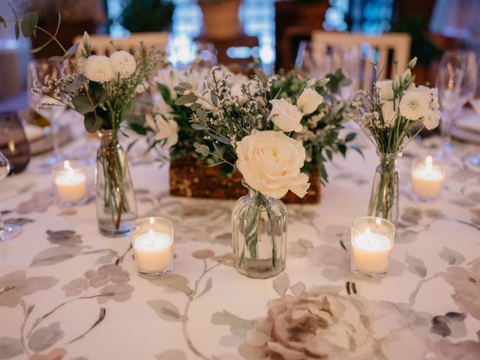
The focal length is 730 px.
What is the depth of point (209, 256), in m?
0.966
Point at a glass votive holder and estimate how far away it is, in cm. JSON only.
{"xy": [371, 247], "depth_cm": 91.0}
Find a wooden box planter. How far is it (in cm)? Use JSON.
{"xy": [223, 184], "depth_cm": 110.9}
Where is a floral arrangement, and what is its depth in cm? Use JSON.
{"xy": [287, 88], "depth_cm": 108.8}
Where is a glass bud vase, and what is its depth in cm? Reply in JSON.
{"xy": [113, 187], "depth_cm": 100.3}
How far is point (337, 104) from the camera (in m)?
1.072
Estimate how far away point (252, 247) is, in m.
0.910
